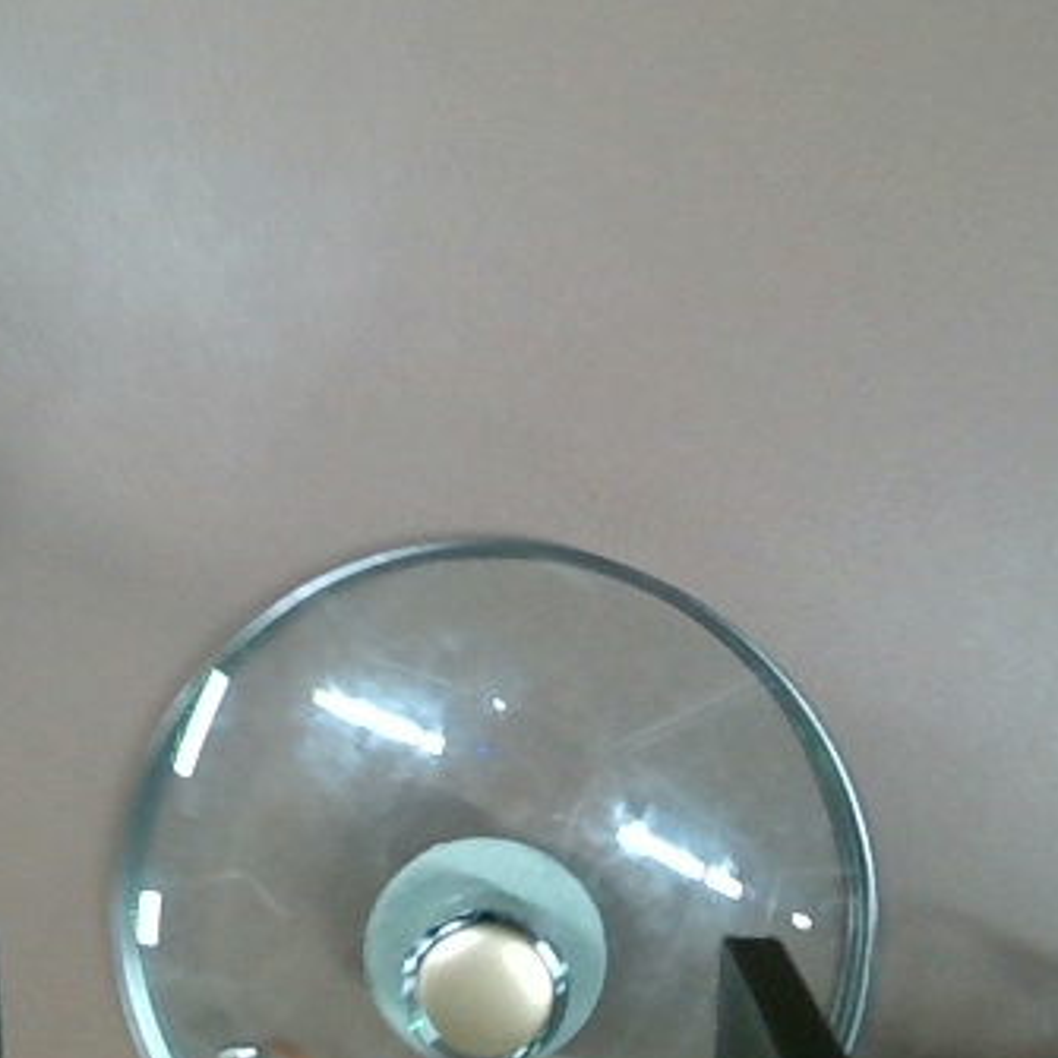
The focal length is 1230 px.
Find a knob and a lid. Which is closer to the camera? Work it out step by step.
Knob: at (491, 990), depth ~ 33.2 cm
Lid: at (364, 712), depth ~ 39.6 cm
Compare the depths: 33.2 < 39.6
Answer: knob
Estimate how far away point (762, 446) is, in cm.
38.7
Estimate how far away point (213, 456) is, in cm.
39.7
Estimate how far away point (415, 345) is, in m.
0.392
